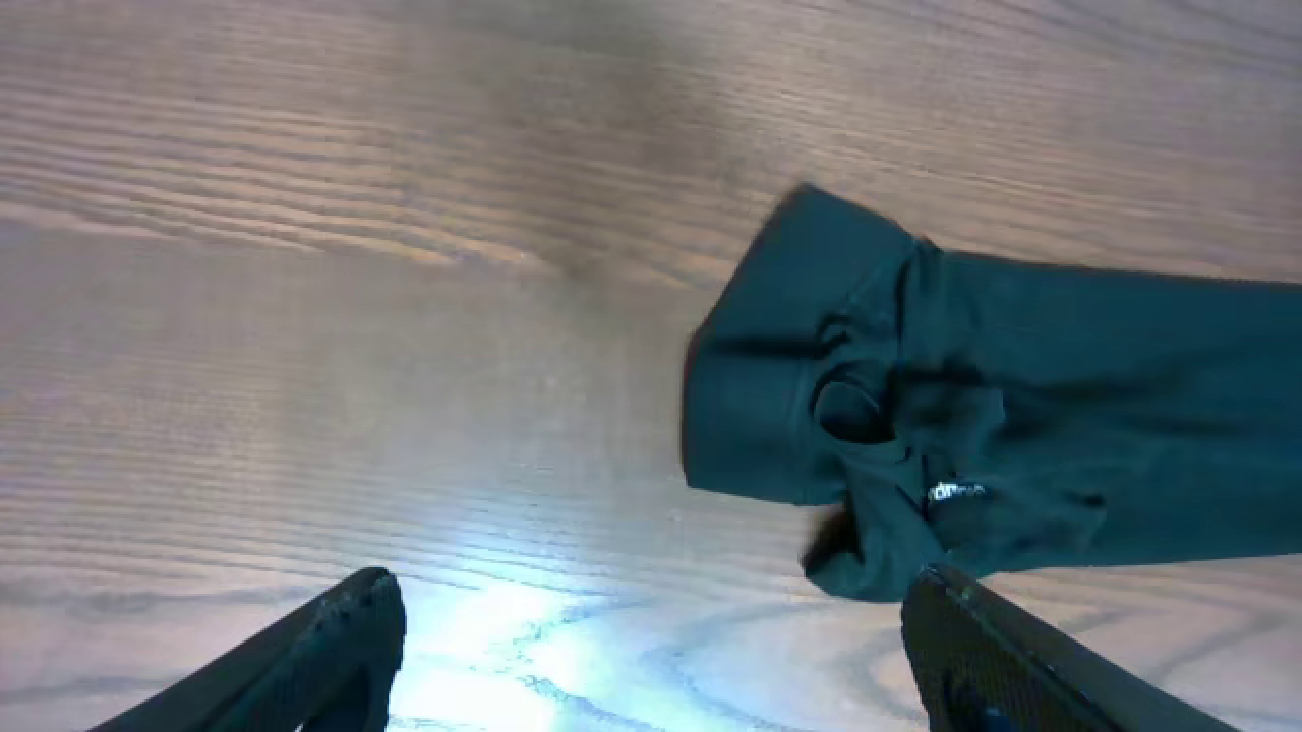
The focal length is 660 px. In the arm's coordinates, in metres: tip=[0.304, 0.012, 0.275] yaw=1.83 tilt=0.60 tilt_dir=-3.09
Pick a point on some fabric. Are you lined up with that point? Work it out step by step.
Fabric: at (1038, 413)
Spot straight below the gripper: (580, 489)
Offset right in the image ≈ 0.285 m
Offset up in the image ≈ 0.048 m
Image right, in the arm's axes = (cos(yaw), sin(yaw)) = (cos(1.83), sin(1.83)) = (-0.256, 0.967)
Image up, in the arm's axes = (-sin(yaw), cos(yaw)) = (-0.967, -0.256)
Move = offset right · image right + offset up · image up = 0.285 · (-0.256, 0.967) + 0.048 · (-0.967, -0.256) = (-0.119, 0.263) m
Goal = tip + move = (0.304, 0.012) + (-0.119, 0.263) = (0.185, 0.275) m
Distance to move = √((-0.119)² + 0.263²) = 0.289 m
Lined up (within 0.02 m)? 0.289 ≥ 0.02, so no
